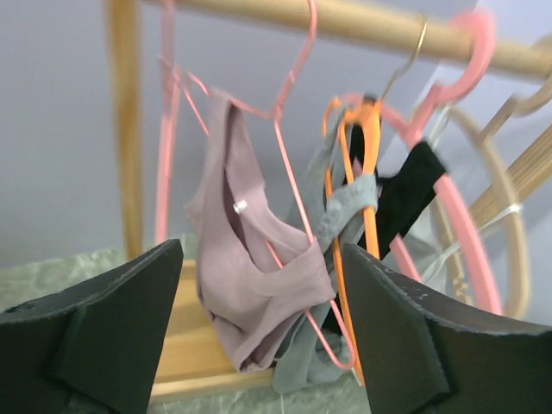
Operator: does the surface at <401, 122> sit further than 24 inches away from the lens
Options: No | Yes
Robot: No
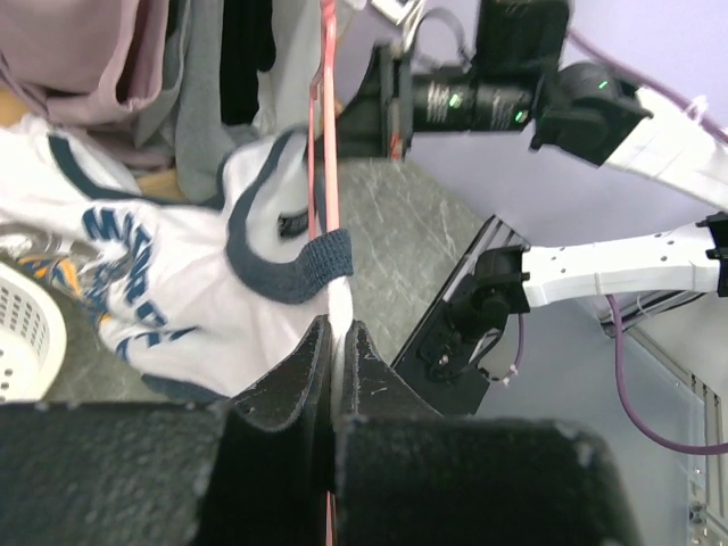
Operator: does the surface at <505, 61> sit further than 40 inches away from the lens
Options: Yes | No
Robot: No
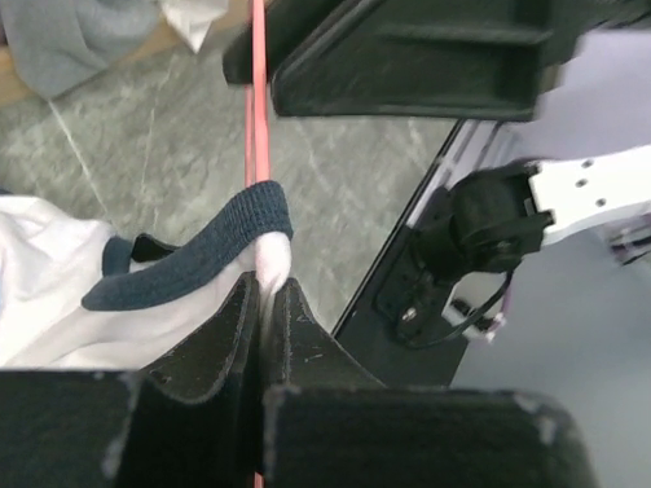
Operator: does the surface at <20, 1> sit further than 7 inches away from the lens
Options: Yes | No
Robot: Yes
